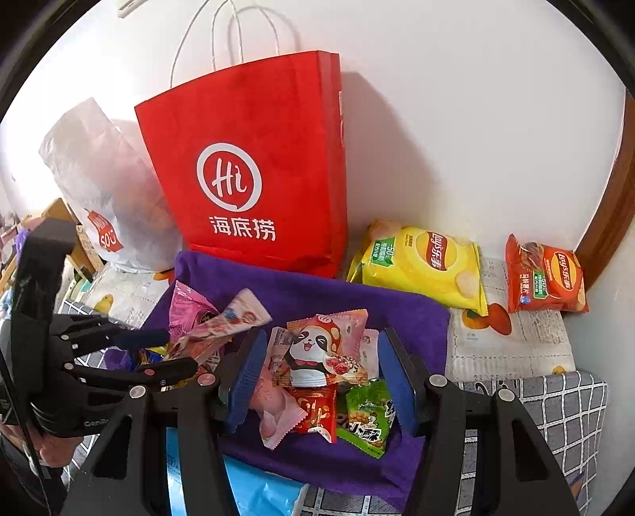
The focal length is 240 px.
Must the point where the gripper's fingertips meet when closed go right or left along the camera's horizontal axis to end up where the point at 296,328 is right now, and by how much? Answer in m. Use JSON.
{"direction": "left", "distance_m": 0.025}

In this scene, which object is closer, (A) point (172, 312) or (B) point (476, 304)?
(A) point (172, 312)

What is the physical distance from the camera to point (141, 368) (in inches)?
4.83

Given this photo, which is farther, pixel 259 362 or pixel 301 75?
pixel 301 75

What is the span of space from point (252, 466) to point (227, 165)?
27.6 cm

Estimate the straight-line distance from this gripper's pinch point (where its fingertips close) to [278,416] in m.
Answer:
0.103

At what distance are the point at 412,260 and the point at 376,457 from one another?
0.225m

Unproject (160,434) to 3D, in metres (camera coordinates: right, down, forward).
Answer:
(-0.055, 0.056, 0.054)

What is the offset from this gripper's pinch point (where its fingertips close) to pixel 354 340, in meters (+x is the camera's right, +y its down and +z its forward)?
(0.026, 0.026, 0.081)

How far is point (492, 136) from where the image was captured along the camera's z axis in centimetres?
22.0

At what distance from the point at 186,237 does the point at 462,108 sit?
41.2 cm

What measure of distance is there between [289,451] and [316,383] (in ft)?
0.265

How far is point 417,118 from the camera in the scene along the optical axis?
237 millimetres

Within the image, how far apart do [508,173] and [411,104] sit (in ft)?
0.540

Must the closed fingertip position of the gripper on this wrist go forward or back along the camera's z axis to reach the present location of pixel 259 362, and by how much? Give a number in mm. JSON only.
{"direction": "back", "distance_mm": 28}

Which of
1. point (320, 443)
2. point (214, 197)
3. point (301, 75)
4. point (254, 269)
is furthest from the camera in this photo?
point (254, 269)

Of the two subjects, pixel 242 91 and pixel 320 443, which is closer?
pixel 242 91

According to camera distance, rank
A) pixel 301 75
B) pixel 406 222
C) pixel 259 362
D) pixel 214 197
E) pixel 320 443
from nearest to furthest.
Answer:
pixel 259 362
pixel 301 75
pixel 320 443
pixel 214 197
pixel 406 222

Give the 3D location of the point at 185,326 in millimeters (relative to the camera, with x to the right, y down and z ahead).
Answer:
(-135, 55, 208)

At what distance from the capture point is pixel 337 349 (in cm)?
19.3

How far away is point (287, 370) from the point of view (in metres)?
0.186

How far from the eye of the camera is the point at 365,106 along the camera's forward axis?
0.241m

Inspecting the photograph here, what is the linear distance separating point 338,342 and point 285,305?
4.38 inches

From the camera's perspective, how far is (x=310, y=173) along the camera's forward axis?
0.681 ft

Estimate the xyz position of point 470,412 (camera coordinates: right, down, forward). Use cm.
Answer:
(4.9, 4.8, 6.1)

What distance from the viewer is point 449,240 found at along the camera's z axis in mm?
309

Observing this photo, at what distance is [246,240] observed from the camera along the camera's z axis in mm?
291
